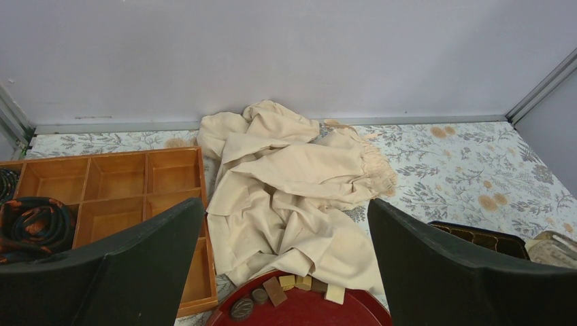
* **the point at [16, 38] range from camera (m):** 0.42
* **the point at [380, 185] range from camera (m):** 0.55
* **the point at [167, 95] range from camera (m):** 0.55
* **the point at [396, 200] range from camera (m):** 0.57
